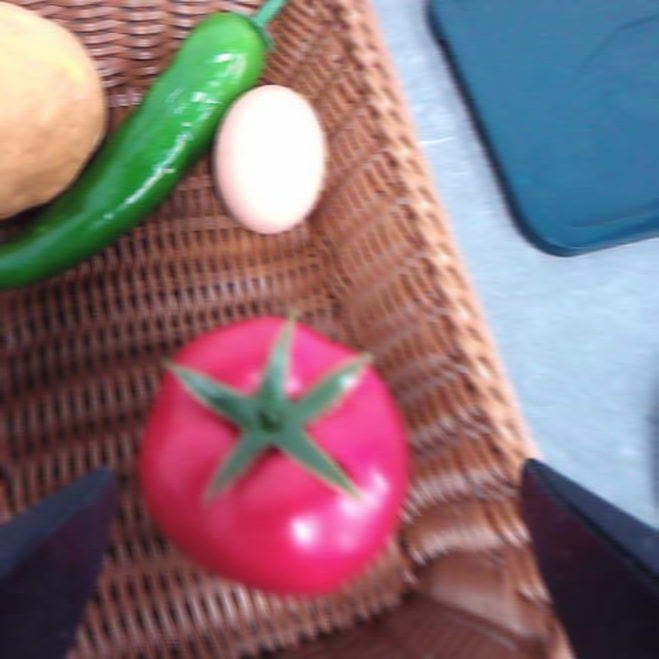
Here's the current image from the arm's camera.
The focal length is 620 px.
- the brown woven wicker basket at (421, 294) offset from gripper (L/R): 1.3 in to the right.
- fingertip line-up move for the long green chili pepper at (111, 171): 3.1 in to the left, then 1.8 in up.
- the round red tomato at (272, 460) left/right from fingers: 0.5 in to the left.
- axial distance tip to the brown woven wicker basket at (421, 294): 4.1 in.
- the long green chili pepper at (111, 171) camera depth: 9.2 in.
